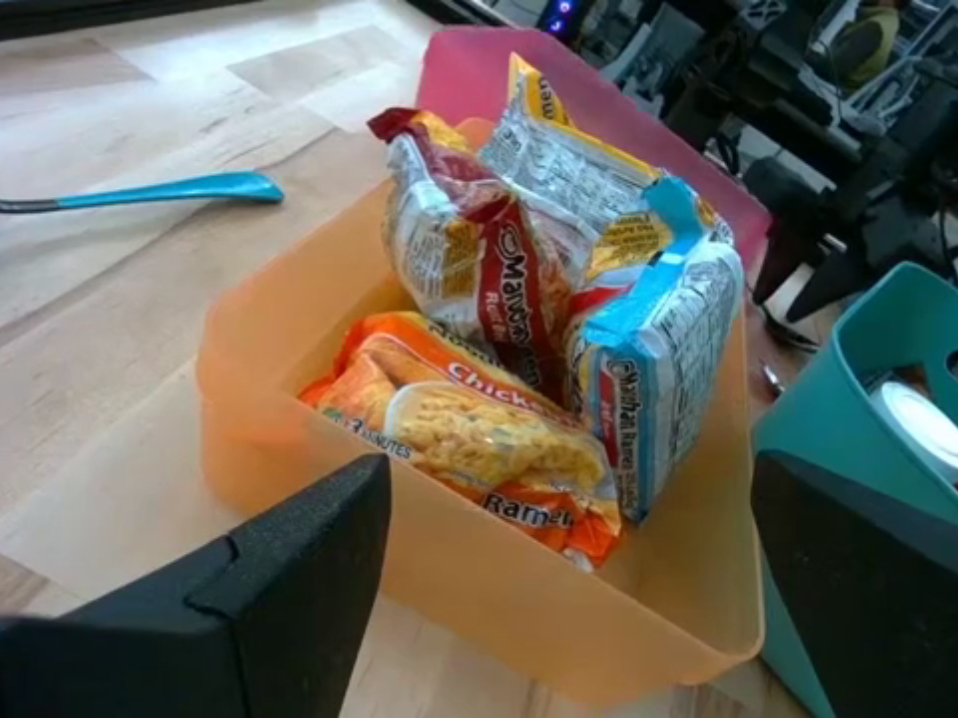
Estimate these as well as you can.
Exercise: find the lateral displacement from the fingertips to the orange bin at (270,399).
1) left by 8 centimetres
2) right by 8 centimetres
Answer: 1
find the forward offset of the orange bin at (270,399) from the fingertips along the tool axis
1) 10 centimetres
2) 4 centimetres
3) 6 centimetres
Answer: 3
